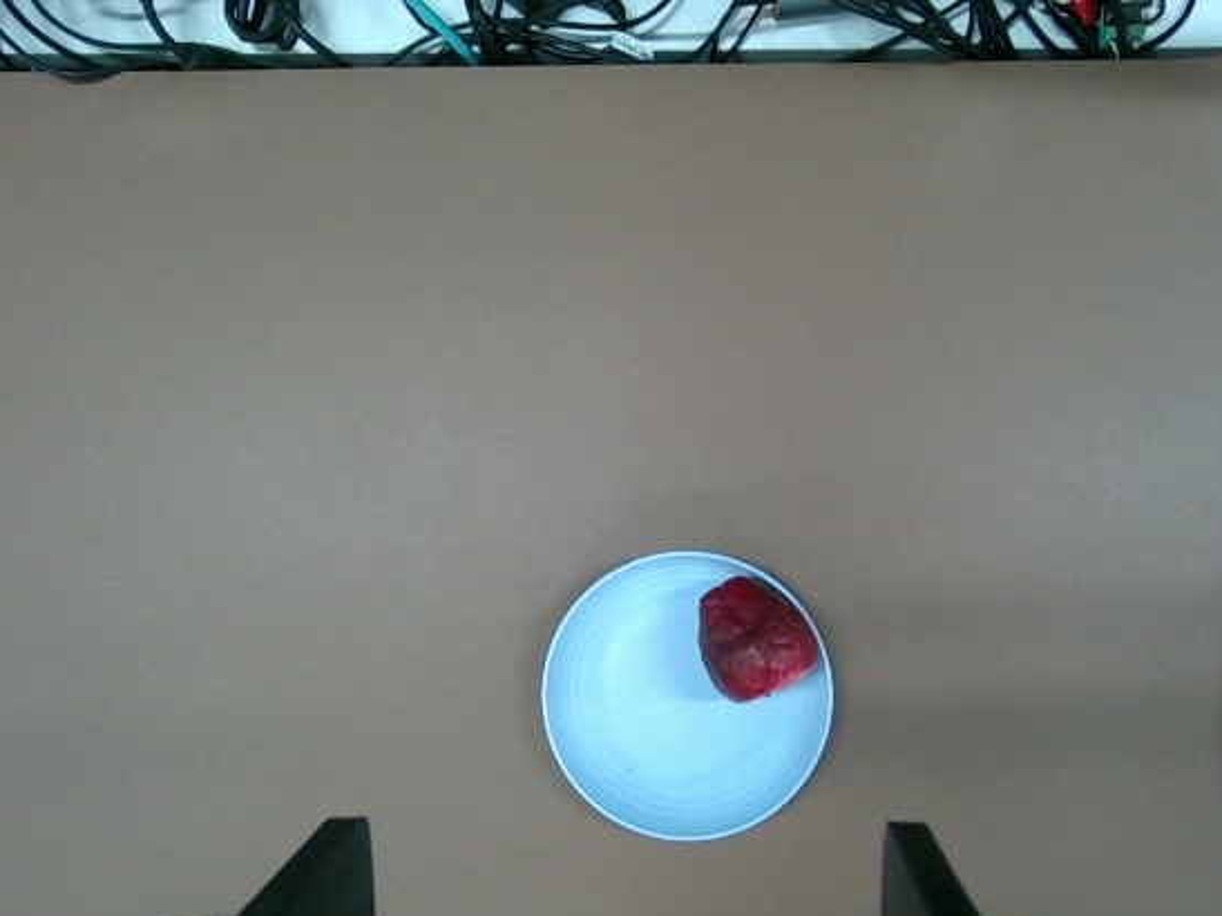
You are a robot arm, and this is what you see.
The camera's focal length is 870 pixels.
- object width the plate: 20.1cm
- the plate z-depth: 61.7cm
